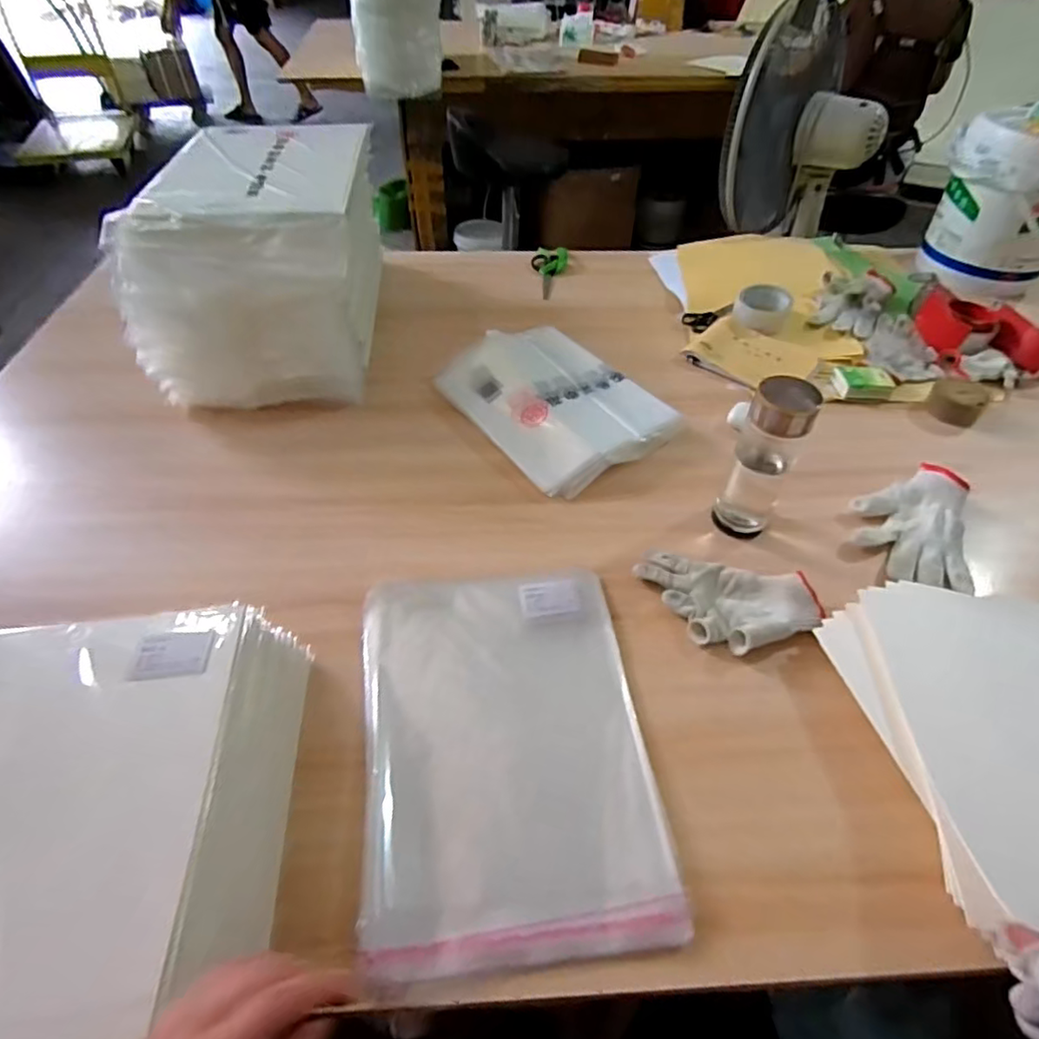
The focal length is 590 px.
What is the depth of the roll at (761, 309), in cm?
99.0
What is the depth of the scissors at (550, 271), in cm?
113.9
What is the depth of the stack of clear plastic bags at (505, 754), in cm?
53.5
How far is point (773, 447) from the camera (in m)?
0.626
